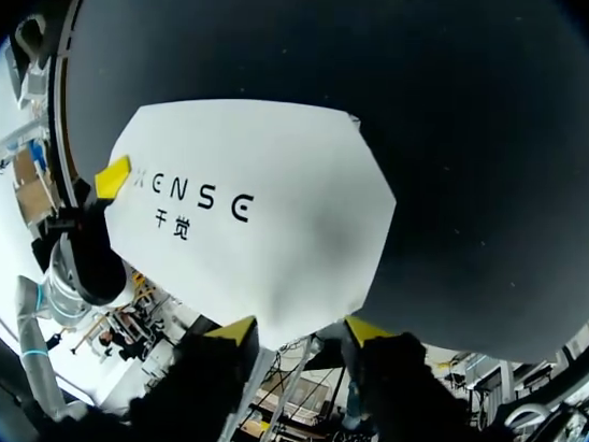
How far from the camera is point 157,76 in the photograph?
17.7 cm

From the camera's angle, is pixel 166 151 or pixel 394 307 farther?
pixel 394 307

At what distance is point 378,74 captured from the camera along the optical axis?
0.391 feet

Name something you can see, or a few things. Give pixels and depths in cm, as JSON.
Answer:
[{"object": "box", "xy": [260, 227], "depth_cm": 13.0}, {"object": "dark table", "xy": [390, 74], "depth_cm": 11.6}]

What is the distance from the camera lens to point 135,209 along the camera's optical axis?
0.164 meters

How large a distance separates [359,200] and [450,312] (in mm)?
178

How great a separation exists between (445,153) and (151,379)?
5.276m

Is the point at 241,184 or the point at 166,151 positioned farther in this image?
the point at 166,151

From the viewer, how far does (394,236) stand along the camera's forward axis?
6.66 inches

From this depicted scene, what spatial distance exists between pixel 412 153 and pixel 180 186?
6.52 inches

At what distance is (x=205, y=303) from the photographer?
0.144 metres

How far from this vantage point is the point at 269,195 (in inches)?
5.06

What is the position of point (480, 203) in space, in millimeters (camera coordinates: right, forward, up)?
(141, 127, 15)

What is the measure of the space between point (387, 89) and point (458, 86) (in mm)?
52

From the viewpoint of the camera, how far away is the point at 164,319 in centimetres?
307.4

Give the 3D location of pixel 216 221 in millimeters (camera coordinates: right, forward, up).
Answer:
(-50, 138, 0)

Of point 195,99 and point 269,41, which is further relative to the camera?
point 195,99

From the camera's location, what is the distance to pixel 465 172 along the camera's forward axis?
12.4 centimetres
